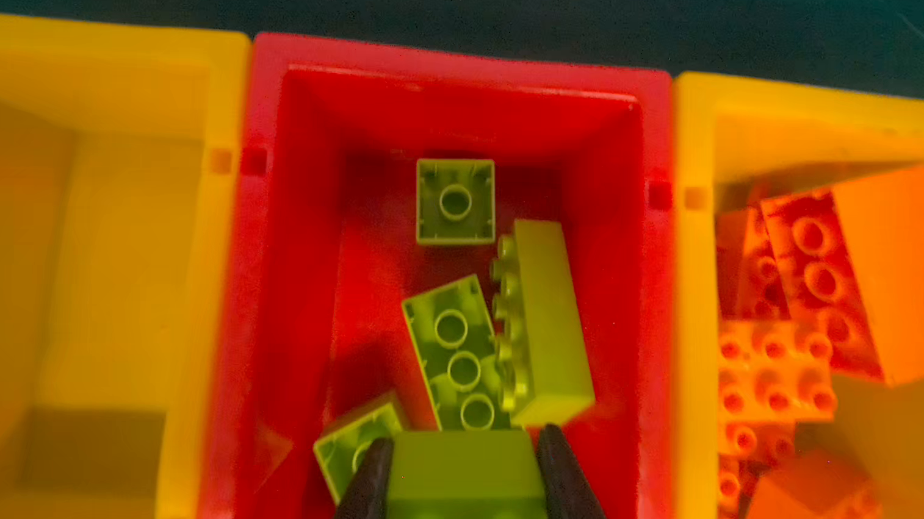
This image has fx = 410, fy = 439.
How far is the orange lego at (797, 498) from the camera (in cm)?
15.2
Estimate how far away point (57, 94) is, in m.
0.141
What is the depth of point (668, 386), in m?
0.112
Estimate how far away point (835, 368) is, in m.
0.149
